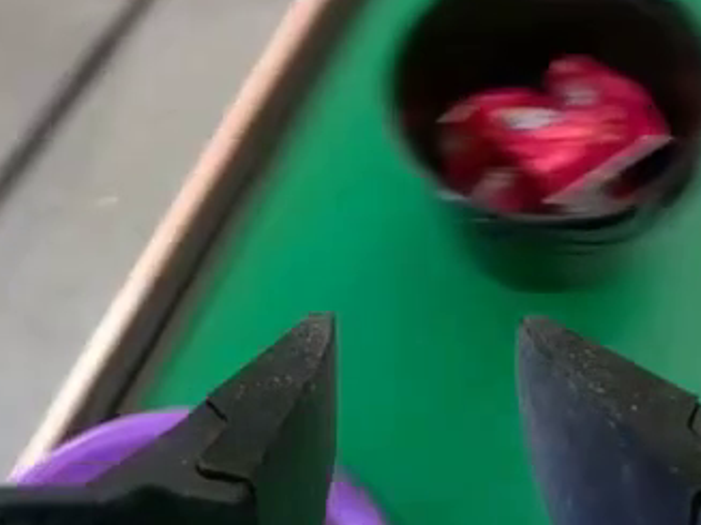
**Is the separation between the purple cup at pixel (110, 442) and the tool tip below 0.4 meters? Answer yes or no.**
yes

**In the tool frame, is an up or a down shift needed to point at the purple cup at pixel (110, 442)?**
down

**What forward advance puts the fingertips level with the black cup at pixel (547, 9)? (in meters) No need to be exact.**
0.28 meters

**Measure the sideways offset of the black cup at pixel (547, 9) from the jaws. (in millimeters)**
right by 82 millimeters

